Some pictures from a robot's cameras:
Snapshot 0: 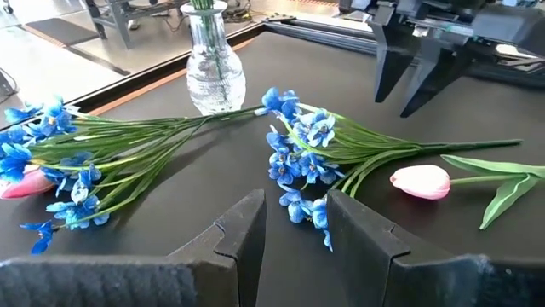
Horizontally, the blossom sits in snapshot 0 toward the left.
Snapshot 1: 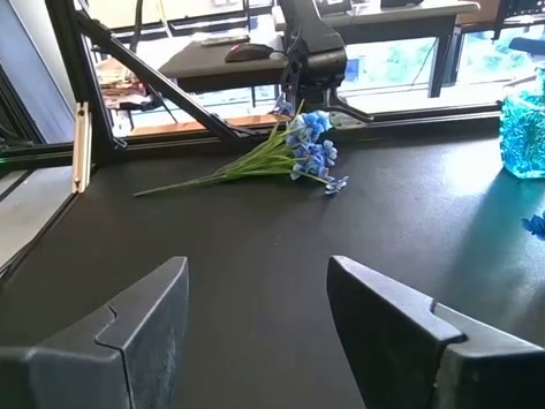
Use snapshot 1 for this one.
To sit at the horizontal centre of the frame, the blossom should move left.
